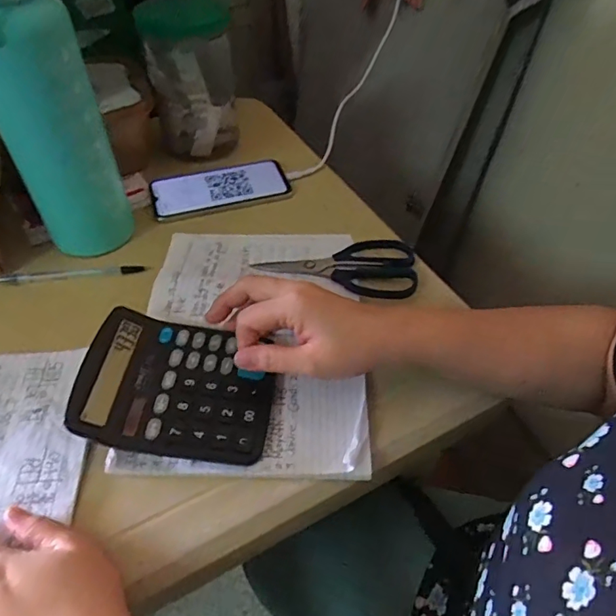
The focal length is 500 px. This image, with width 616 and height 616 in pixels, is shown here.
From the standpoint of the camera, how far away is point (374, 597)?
1.549 ft

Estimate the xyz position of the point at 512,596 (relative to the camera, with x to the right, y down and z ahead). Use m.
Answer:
(0.114, 0.161, 0.274)

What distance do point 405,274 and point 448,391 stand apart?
0.139 metres

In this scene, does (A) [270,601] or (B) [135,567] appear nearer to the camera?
(B) [135,567]

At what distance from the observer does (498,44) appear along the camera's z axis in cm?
86.9

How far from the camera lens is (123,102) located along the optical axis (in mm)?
582

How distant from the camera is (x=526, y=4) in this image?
2.528 ft

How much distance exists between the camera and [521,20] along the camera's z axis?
2.669 ft

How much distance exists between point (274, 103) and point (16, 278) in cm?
137.1

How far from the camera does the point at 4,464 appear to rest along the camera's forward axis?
370 mm

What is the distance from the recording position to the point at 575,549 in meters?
0.255

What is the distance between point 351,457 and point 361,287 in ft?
0.598

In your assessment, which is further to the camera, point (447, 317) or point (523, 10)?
point (523, 10)

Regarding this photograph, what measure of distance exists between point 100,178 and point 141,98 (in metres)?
0.145

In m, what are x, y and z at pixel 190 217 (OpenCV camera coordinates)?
(-0.134, -0.103, 0.572)

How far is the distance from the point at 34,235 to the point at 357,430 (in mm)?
409

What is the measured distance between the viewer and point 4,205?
51.6cm

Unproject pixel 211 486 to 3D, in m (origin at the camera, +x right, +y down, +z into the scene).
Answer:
(-0.071, 0.132, 0.368)

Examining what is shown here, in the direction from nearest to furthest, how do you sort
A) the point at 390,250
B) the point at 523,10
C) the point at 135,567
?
the point at 135,567 → the point at 390,250 → the point at 523,10

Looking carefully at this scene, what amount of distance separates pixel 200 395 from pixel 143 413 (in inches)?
1.70

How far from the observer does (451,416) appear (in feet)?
1.346

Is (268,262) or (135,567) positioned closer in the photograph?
(135,567)

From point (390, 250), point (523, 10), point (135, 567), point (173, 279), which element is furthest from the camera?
point (523, 10)
